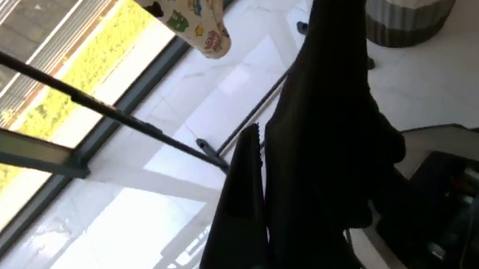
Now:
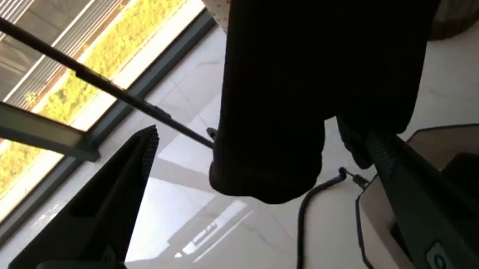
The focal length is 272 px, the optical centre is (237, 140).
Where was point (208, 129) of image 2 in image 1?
[198, 140]
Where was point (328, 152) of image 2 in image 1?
hidden
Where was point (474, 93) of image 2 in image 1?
[442, 94]
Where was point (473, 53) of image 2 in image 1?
[439, 57]
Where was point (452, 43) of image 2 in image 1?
[420, 48]
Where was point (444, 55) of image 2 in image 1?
[411, 60]
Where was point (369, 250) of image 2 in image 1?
[357, 247]
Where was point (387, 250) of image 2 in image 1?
[373, 246]
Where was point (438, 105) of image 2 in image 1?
[411, 107]
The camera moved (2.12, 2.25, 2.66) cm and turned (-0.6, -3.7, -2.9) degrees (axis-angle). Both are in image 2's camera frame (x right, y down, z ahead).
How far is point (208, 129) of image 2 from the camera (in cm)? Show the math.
Same point in image 1: (198, 140)
Lens distortion: small
Without the rotation = (198, 140) rotated by (0.6, 3.7, 2.9) degrees = (216, 136)
Shift in x = 216 - 208 = 8 px, too small to triangulate
Estimated depth ≈ 134.6 cm
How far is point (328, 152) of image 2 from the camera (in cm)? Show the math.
Same point in image 1: hidden, so can't triangulate
Estimated depth ≈ 108.8 cm
